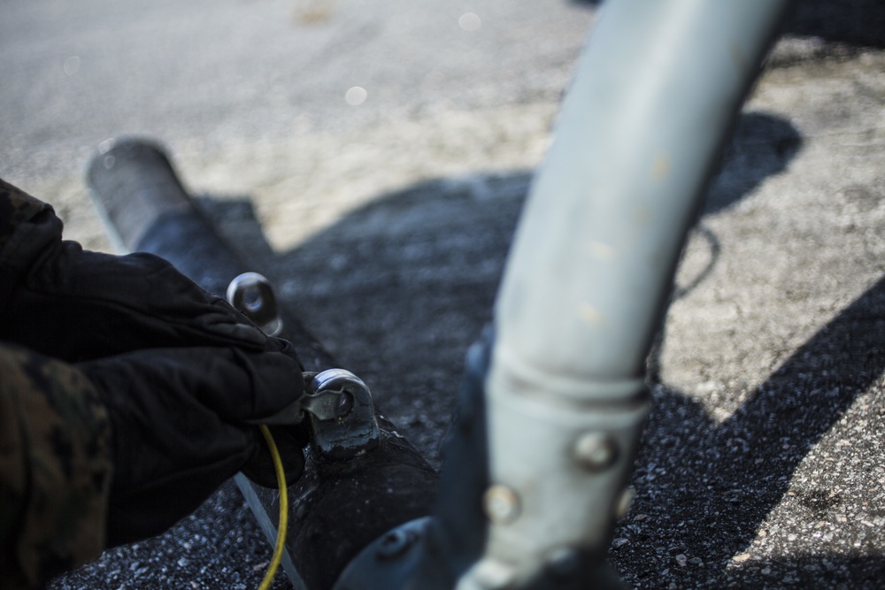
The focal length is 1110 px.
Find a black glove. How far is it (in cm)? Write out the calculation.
Position in the image: (184, 427)
Edge pixels: (108, 509), (283, 353)
Span in pixels = sqrt((283 - 108)^2 + (509 - 353)^2) = 234 px
Actual span ≈ 14.0 cm
Distance from the camera = focal length * actual span / span in pixels = 1110 * 14.0 / 234 = 66.4 cm
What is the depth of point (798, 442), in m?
0.91
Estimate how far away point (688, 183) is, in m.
0.56
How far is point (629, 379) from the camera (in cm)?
58.0
